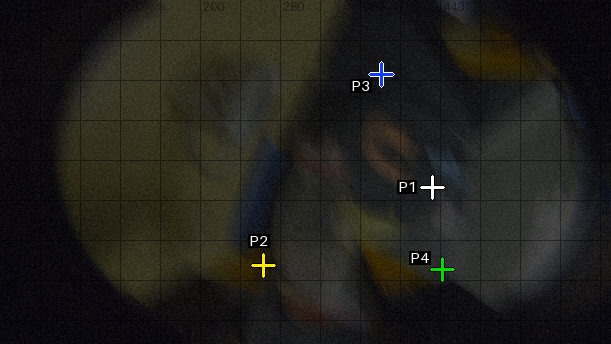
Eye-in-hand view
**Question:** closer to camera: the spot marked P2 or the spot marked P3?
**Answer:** The spot marked P2

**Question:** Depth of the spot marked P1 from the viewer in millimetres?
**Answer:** 861 millimetres

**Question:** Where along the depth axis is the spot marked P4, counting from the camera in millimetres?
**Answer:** 726 millimetres

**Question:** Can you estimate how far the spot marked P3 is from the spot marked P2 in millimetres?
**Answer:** 1057 millimetres

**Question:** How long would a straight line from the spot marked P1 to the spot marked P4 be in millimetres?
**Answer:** 670 millimetres

